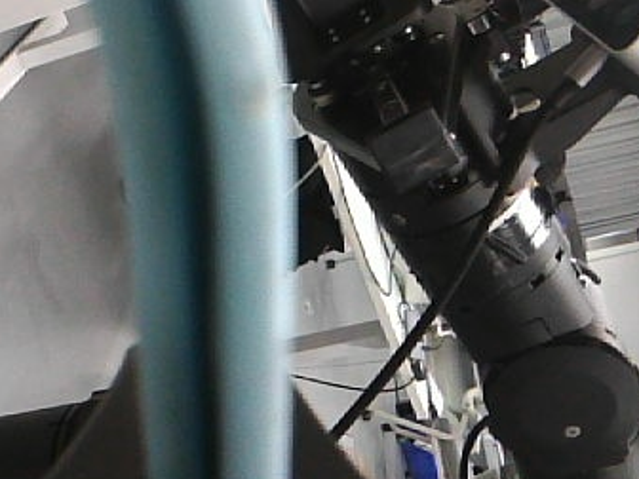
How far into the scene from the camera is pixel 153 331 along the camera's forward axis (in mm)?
75

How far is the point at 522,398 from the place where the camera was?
39.1 centimetres

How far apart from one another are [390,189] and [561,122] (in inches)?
2.53

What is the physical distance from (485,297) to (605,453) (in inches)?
3.24

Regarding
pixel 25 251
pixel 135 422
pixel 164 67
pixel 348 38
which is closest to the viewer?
pixel 164 67

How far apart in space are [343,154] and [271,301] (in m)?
0.279

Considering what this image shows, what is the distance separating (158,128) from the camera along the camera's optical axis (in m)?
0.064

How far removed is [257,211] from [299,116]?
0.941 ft

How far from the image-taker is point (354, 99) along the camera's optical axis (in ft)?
1.120

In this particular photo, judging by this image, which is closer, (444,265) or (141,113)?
(141,113)

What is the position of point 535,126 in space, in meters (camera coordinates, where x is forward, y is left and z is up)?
(0.345, -0.076, 0.040)

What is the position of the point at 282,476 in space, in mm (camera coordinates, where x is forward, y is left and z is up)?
(80, 3, -20)

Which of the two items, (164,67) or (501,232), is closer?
(164,67)

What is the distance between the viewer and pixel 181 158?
2.55 inches

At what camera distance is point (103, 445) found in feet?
0.282

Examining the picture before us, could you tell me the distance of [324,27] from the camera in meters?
0.339

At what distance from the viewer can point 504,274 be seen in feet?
1.215
